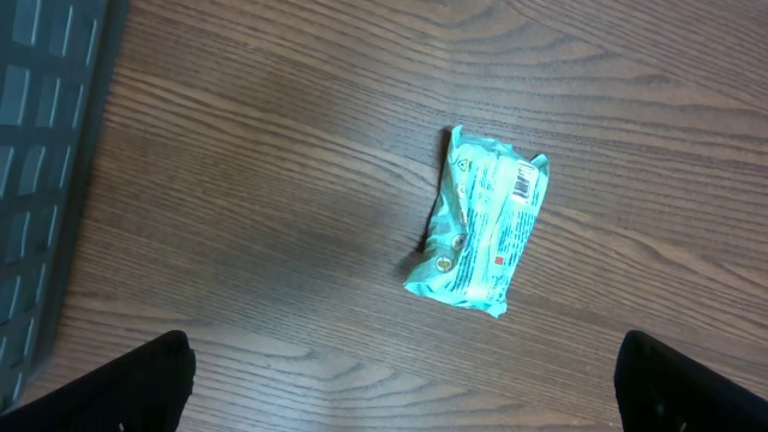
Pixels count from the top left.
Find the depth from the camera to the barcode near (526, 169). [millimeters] 274 mm
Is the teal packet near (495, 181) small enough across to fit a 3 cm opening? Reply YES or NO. NO
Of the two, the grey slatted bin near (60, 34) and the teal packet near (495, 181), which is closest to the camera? the grey slatted bin
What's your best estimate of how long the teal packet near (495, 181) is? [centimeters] 11.9 cm
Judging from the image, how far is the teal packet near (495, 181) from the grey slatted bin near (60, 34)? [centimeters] 25.7 cm
